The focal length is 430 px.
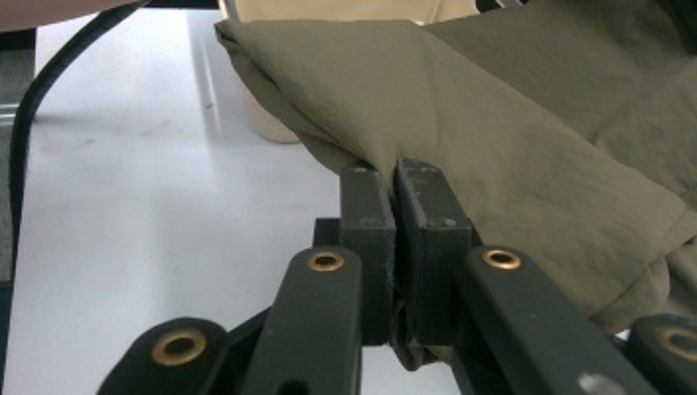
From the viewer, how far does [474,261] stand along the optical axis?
0.241ft

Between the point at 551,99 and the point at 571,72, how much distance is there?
18 millimetres

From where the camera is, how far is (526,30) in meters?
0.207

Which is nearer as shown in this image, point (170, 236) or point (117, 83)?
point (170, 236)

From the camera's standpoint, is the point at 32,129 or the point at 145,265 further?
the point at 32,129

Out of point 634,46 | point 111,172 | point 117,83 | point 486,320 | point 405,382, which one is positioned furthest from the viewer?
point 117,83

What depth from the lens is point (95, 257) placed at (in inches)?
10.71

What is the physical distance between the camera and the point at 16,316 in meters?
0.243

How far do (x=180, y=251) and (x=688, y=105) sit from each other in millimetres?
288

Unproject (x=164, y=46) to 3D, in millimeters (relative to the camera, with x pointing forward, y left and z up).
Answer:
(414, 175, 144)

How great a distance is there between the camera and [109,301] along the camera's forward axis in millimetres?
256

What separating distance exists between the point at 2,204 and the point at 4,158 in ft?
0.483

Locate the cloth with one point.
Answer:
(453, 117)

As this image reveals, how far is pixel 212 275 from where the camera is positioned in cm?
27.8

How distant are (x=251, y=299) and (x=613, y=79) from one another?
23.2 centimetres

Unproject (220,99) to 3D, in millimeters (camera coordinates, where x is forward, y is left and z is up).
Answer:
(382, 113, 86)

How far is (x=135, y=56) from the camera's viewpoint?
1.305 ft

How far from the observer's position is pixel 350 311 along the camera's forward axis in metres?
0.062
